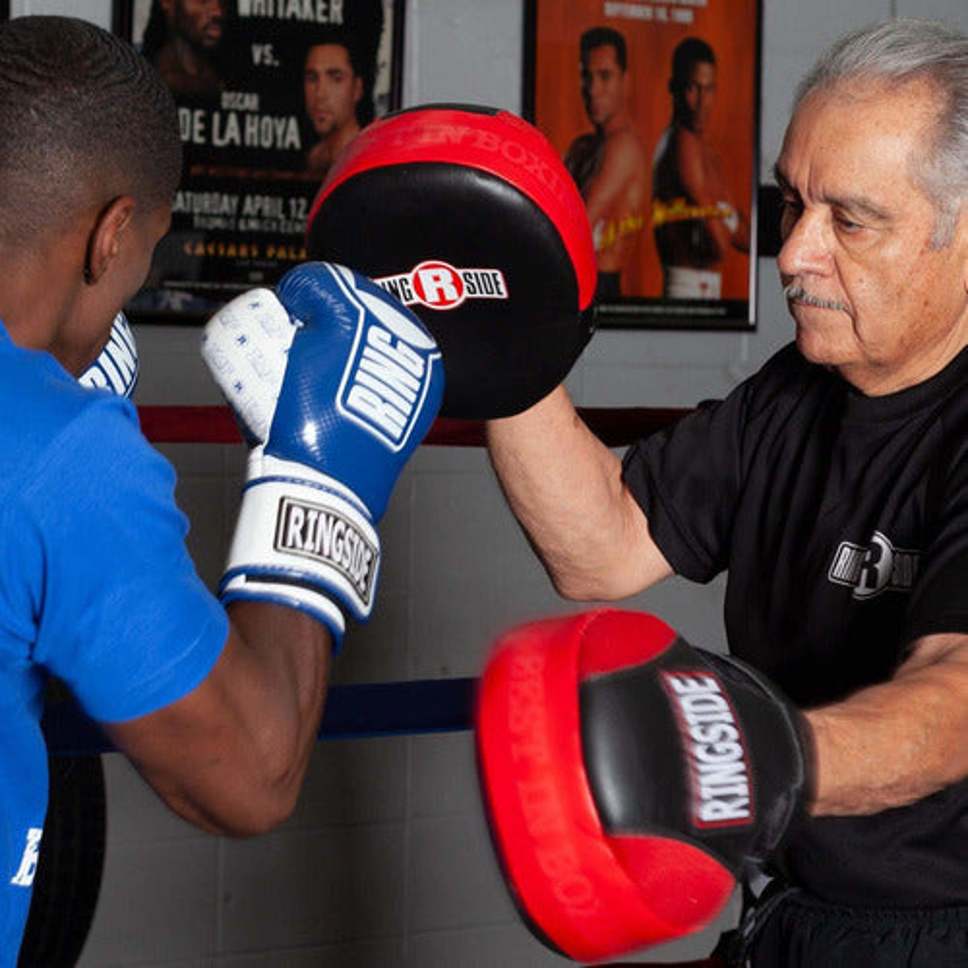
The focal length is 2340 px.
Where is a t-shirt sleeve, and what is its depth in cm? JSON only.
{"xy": [115, 572], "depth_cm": 157.4}
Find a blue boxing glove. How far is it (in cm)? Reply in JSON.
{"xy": [318, 434], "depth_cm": 174.0}
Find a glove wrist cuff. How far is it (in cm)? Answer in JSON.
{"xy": [302, 544], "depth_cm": 170.1}
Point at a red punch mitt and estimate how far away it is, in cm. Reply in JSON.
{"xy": [469, 244], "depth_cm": 206.9}
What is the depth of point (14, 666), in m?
1.64
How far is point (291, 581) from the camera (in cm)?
169.4
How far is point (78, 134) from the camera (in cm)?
167.4
